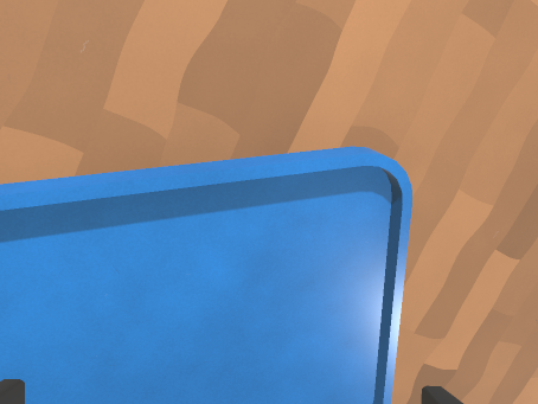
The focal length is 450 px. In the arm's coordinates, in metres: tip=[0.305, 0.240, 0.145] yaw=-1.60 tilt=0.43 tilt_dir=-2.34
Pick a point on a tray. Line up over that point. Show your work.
Tray: at (158, 284)
Spot straight below the gripper: (187, 278)
Error right in the image: about -0.010 m
Error up in the image: about 0.000 m
Image right, in the arm's axes = (cos(yaw), sin(yaw)) = (cos(-1.60), sin(-1.60)) = (-0.029, -1.000)
Image up, in the arm's axes = (-sin(yaw), cos(yaw)) = (1.000, -0.029)
Move = error right * image right + error up * image up = -0.010 * (-0.029, -1.000) + 0.000 * (1.000, -0.029) = (0.000, 0.010) m
Target = tip + move = (0.305, 0.240) + (0.000, 0.010) = (0.305, 0.250) m
Length of the move = sqrt(0.000^2 + 0.010^2) = 0.010 m
Already lined up (within 0.02 m)? 0.010 < 0.02, so yes
